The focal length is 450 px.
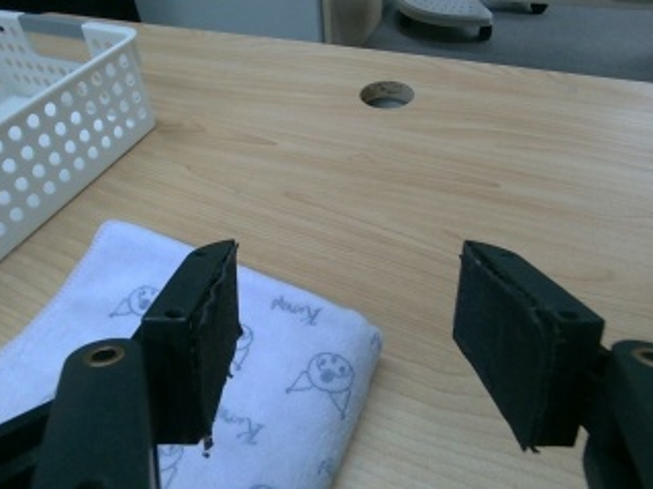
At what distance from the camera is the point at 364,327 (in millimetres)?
210

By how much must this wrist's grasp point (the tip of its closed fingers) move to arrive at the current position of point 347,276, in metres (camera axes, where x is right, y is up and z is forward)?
(0.008, -0.013, 0.157)

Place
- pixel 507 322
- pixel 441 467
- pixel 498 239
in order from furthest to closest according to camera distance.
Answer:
1. pixel 498 239
2. pixel 441 467
3. pixel 507 322

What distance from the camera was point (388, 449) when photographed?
0.663ft

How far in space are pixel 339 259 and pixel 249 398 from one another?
0.112 meters

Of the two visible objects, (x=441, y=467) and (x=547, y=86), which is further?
(x=547, y=86)

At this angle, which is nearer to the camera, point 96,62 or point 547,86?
point 96,62

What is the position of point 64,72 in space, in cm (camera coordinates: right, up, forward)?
(-24.3, 16.0, 40.0)

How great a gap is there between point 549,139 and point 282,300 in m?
0.257

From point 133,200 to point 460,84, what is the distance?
0.999 ft

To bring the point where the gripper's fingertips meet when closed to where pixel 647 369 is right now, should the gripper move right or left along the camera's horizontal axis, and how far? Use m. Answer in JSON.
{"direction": "right", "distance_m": 0.041}

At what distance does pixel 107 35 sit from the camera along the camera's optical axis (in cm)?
35.1

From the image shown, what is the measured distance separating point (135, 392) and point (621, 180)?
35.1 centimetres

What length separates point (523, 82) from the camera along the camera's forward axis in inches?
16.11

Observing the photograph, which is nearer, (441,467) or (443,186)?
(441,467)

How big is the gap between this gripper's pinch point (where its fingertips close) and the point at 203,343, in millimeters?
48

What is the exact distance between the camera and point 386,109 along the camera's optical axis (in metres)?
0.394

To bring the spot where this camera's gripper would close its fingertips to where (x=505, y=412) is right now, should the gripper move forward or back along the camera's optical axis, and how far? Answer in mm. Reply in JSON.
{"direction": "back", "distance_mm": 31}

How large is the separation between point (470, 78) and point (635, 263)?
9.17 inches

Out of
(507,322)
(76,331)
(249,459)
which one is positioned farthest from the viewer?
(76,331)

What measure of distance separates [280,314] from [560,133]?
0.275 m

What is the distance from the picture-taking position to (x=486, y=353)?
0.088 meters

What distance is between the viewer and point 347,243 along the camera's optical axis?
0.945ft

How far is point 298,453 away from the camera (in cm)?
17.8

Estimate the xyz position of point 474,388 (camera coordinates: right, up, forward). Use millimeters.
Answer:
(72, -71, 220)

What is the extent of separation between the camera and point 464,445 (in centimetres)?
20.2

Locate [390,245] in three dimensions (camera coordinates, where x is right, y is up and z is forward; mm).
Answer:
(41, -1, 284)
